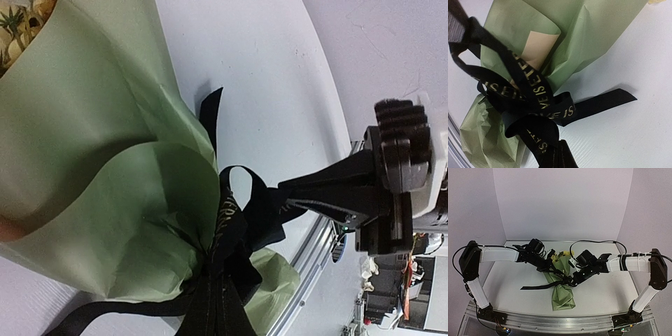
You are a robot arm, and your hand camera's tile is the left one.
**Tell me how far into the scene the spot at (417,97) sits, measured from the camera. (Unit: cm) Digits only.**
42.6

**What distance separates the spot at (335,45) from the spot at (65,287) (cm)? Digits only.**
66.7

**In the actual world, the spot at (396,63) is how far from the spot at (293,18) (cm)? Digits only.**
27.9

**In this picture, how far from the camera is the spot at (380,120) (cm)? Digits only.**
8.6

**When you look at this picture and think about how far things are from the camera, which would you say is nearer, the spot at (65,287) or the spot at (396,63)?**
spot at (65,287)

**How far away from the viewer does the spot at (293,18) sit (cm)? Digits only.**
41.0

